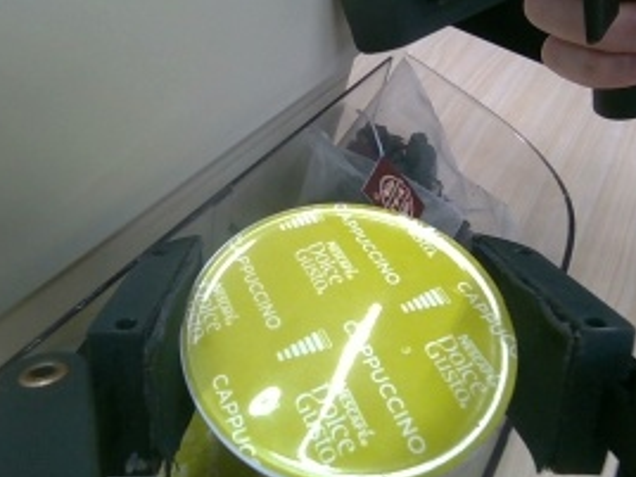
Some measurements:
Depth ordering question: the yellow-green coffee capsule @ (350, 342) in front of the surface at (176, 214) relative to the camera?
yes
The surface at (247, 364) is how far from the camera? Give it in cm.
The surface at (247, 364) sits about 7.0 centimetres away.
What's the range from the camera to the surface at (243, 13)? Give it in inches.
About 4.0 inches from the camera.
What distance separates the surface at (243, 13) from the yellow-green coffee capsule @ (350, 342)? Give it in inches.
Around 2.7 inches.
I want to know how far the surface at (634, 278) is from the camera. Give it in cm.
Close to 30.0 centimetres.
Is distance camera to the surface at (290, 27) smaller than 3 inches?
no
